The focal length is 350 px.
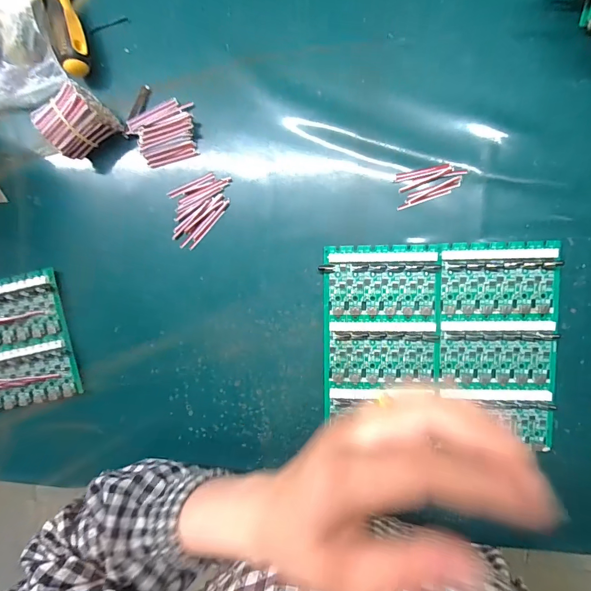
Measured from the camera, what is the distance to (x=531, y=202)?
0.297 meters

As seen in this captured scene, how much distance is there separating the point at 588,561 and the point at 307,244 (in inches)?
51.72

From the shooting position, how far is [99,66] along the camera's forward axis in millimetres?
353

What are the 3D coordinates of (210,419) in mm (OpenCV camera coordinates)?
(-83, 123, 343)

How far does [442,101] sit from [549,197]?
125 mm

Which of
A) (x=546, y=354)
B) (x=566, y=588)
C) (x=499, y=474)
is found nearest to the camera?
(x=499, y=474)

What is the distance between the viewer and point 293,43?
323 millimetres

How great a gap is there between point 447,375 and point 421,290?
8.2cm

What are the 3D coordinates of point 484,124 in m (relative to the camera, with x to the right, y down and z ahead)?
(0.163, -0.146, 0.301)

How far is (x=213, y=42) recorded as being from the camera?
338 millimetres

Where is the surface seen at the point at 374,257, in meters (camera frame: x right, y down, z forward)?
(0.073, -0.034, 0.315)

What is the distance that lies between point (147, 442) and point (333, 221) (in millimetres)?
289

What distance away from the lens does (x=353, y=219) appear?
0.319 m

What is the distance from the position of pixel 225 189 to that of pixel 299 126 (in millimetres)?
88

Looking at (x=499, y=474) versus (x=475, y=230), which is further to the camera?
(x=475, y=230)

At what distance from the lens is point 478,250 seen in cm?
30.3

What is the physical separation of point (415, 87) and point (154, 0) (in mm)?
246

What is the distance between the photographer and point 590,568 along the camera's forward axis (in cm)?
90.2

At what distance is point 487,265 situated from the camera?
0.301 metres

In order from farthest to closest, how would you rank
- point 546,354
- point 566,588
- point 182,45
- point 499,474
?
point 566,588, point 182,45, point 546,354, point 499,474

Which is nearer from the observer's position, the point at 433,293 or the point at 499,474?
the point at 499,474

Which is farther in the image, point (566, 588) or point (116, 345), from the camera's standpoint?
point (566, 588)

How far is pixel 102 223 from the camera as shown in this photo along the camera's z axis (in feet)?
1.156
